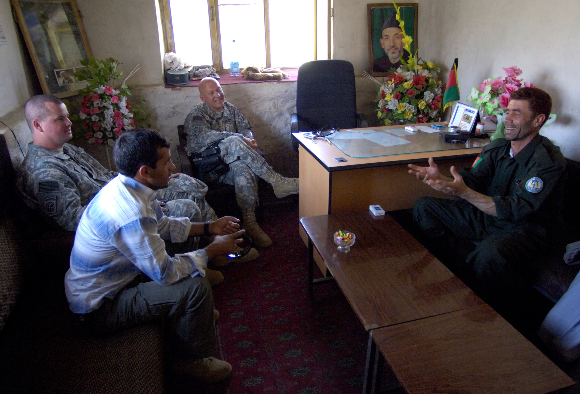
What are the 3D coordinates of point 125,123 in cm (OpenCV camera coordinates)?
(-122, -54, 274)

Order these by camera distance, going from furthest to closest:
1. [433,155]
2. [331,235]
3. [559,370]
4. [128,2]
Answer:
[128,2] → [433,155] → [331,235] → [559,370]

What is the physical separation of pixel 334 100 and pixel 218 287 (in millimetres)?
1877

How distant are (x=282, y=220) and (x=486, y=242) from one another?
5.34 ft

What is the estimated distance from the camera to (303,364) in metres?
1.68

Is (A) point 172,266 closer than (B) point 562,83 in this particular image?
Yes

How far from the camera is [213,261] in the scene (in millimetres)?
2430

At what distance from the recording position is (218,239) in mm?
1590

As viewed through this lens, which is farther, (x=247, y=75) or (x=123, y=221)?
(x=247, y=75)

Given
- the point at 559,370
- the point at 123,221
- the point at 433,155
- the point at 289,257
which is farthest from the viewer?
the point at 289,257

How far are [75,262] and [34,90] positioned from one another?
1.85 metres

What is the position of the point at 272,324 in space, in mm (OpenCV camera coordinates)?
(-93, 663, 1924)

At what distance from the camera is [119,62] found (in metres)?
3.06

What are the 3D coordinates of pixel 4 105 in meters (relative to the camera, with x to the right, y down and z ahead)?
(-1.63, -0.52, 2.11)

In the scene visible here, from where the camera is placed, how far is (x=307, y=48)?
3.76 m

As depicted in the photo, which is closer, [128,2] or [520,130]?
[520,130]

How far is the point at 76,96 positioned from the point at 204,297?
229 centimetres

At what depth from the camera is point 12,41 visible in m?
2.30

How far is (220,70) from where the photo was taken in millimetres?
3623

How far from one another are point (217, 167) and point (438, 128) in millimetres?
1615

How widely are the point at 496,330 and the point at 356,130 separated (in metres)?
1.71

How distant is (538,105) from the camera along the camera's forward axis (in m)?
1.73

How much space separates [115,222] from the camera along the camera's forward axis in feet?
4.14
